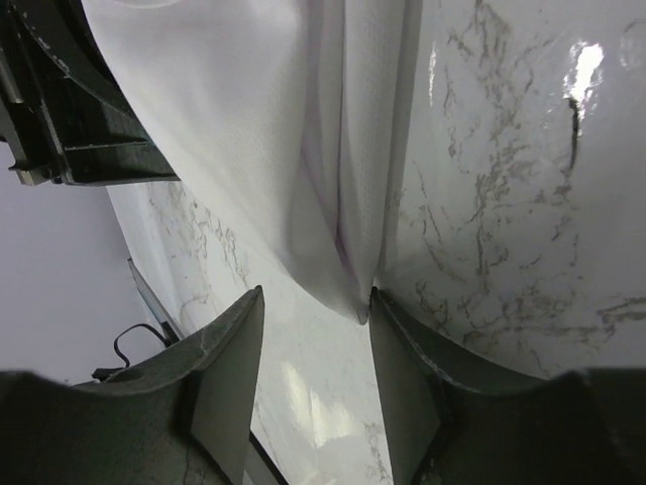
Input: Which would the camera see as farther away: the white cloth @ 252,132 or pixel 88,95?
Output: Pixel 88,95
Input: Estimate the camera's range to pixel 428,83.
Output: 0.100 meters
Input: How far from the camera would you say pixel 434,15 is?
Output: 0.092 meters
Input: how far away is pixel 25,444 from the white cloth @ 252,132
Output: 0.090 meters
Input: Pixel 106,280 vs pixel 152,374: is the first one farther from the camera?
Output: Yes
